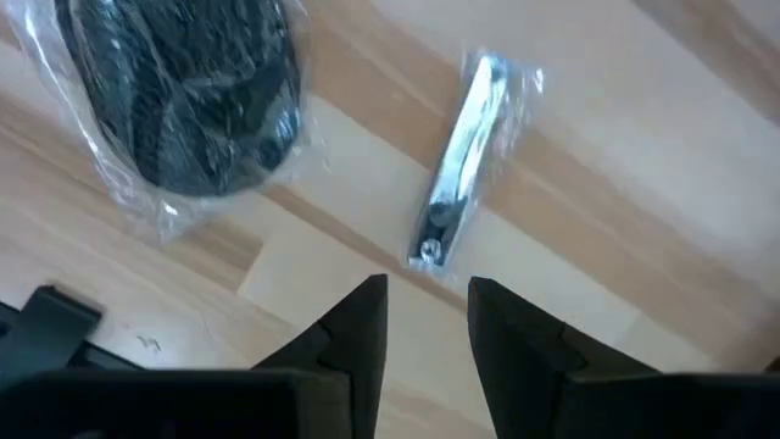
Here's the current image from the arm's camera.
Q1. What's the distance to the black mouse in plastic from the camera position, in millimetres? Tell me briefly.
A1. That's 131 millimeters.

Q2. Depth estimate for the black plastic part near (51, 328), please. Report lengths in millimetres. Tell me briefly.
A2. Maybe 159 millimeters.

